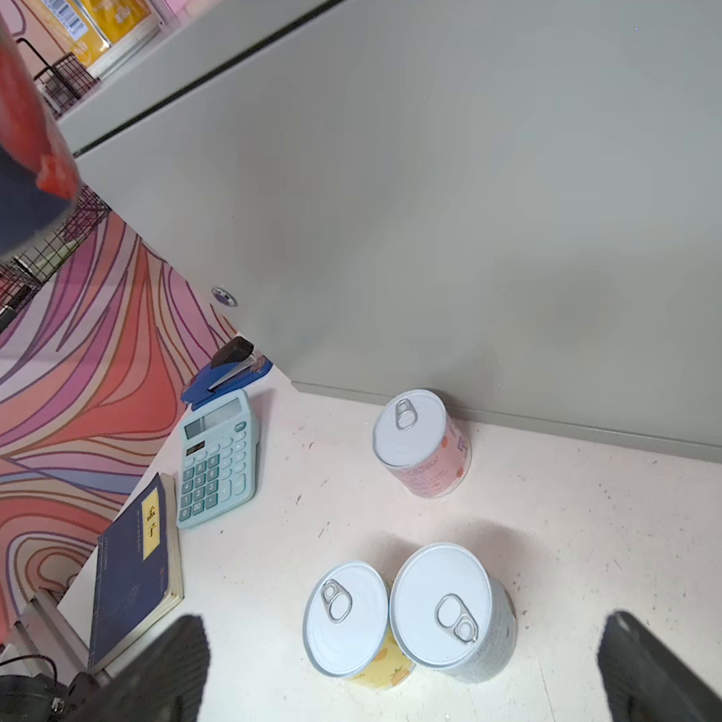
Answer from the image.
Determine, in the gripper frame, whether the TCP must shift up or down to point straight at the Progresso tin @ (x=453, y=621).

down

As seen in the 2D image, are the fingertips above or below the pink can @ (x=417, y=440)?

below

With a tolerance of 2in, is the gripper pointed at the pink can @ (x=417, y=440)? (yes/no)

no

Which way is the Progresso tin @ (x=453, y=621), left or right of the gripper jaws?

right

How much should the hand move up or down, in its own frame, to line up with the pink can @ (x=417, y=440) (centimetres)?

13.0cm down

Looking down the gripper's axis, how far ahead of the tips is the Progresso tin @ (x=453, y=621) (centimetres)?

~13.5cm

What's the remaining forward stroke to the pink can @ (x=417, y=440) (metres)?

~0.264m

